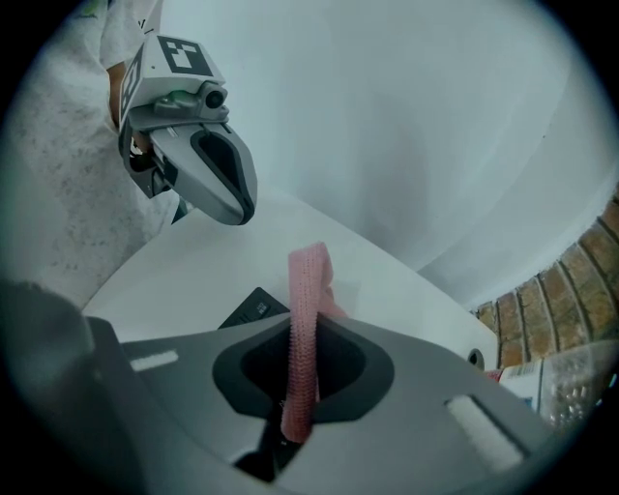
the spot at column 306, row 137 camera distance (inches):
14.5
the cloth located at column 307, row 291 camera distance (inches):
3.6
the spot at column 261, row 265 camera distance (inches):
6.6
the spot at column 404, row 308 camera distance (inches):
6.3
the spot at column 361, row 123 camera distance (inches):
10.6
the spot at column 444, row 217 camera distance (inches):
9.9
